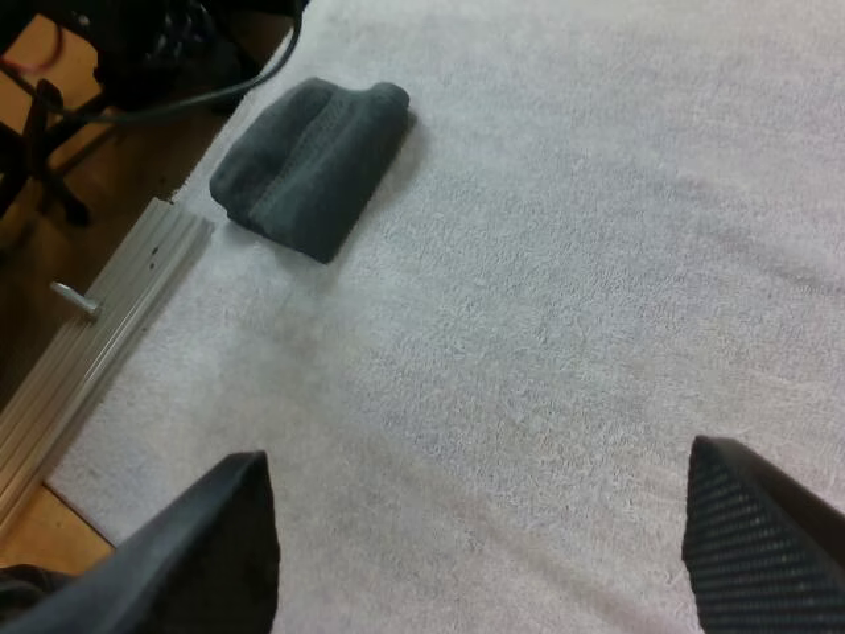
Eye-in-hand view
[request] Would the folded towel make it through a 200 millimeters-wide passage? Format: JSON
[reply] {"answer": true}
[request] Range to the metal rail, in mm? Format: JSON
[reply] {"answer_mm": 688}
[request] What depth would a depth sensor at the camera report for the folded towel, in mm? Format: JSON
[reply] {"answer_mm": 625}
